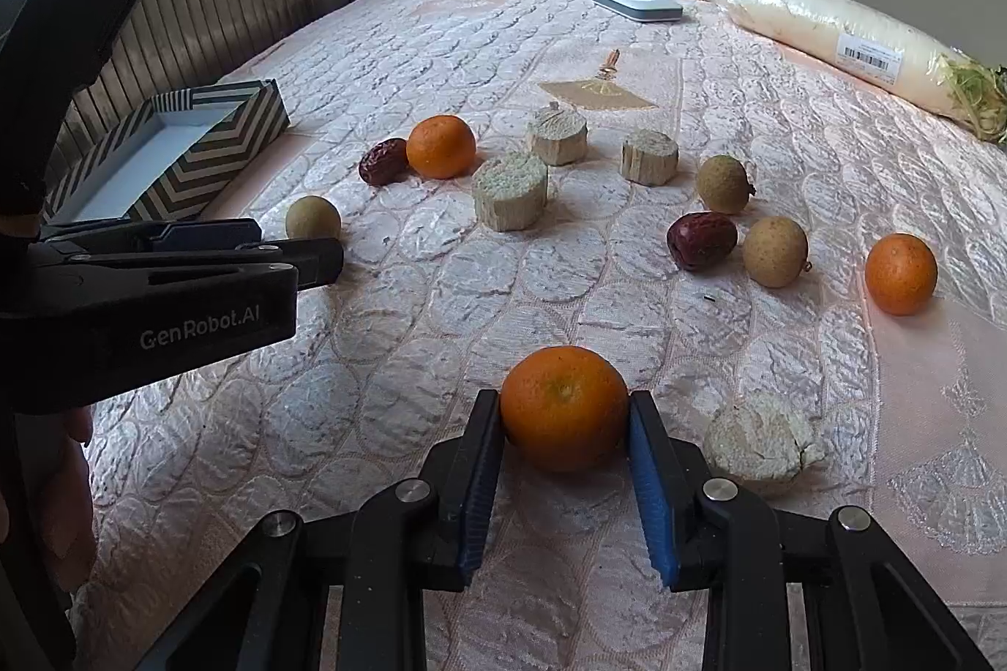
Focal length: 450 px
Prompt: Shifting my gaze from the brown round fruit at <699, 241> to the tangerine at <440, 148> in this shot, do my eyes move right or left?
[A] right
[B] left
Response: [B] left

Prompt: If the brown round fruit at <699, 241>'s image x-coordinate (increasing rightward) were mistakenly reported using the tangerine at <440, 148>'s, would the value be too small or too large?
[A] too small
[B] too large
Response: [A] too small

